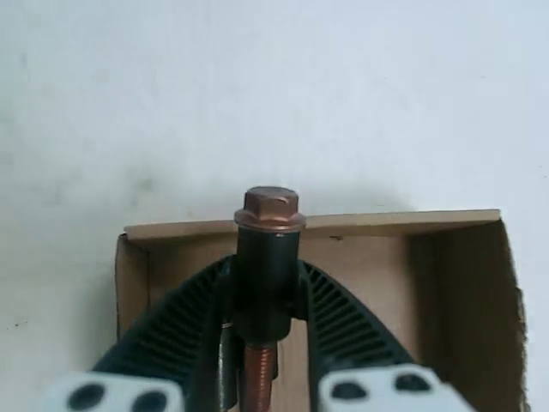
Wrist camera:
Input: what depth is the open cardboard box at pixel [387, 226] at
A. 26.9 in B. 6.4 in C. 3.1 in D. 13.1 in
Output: B.
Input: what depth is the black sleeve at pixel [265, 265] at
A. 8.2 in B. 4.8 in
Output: B.
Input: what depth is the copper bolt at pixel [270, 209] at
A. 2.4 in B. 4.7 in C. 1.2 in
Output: B.
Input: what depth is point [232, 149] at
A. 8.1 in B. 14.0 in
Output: A.
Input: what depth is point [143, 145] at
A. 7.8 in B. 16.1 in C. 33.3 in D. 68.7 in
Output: A.
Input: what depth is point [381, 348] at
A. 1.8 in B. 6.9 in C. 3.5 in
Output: C.
